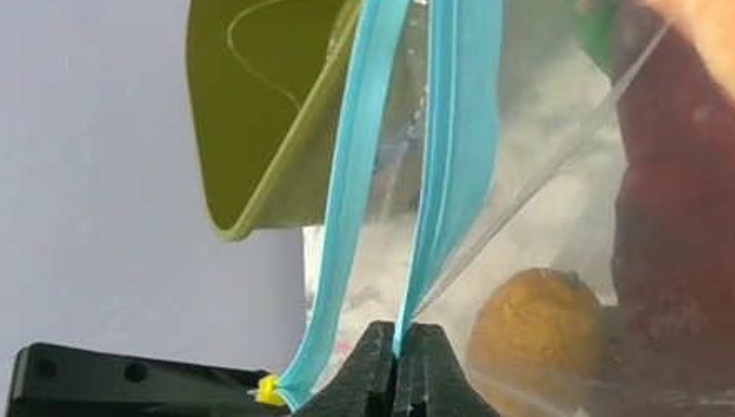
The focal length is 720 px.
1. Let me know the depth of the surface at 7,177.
Around 30.8 inches.
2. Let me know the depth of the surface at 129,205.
Around 32.8 inches.
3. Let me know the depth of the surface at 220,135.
Around 27.0 inches.
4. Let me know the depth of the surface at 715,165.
Around 7.0 inches.
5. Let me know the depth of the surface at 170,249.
Around 33.3 inches.
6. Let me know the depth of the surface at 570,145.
Around 6.9 inches.
